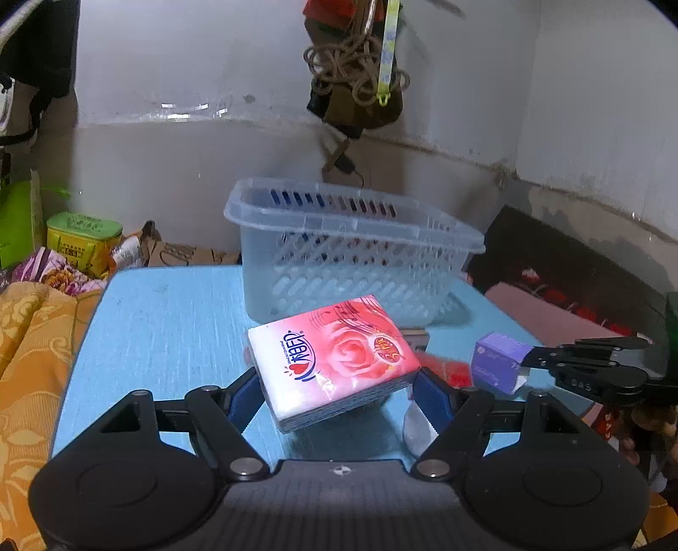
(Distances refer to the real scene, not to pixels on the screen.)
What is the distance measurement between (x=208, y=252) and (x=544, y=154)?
56.28 inches

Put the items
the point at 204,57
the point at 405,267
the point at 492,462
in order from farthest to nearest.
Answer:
the point at 204,57 > the point at 405,267 > the point at 492,462

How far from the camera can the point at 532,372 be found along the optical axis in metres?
0.33

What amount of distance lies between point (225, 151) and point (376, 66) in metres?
0.53

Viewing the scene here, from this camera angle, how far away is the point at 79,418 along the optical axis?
16.6 centimetres

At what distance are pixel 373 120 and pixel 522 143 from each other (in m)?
0.88

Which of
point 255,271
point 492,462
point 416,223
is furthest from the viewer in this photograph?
point 416,223

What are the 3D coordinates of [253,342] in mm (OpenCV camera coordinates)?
(-38, 19, 139)

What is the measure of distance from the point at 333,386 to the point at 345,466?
2.63 inches

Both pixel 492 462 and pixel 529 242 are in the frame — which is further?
pixel 529 242

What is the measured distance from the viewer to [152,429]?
6.7 centimetres

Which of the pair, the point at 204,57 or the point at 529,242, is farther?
the point at 529,242

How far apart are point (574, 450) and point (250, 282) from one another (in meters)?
0.29

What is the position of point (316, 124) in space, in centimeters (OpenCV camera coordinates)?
(-7.2, -58.5, 93.5)

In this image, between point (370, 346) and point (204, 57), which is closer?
point (370, 346)

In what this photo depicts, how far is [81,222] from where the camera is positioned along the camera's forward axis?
745 mm

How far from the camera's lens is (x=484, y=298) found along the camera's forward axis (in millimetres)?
506

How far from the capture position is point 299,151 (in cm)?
96.8

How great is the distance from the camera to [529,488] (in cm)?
4.5

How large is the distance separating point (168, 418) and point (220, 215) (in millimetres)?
1019

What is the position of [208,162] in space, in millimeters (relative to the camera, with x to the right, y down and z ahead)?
(-419, -443, 889)

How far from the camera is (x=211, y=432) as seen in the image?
0.07 m

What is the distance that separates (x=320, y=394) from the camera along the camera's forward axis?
0.12 metres
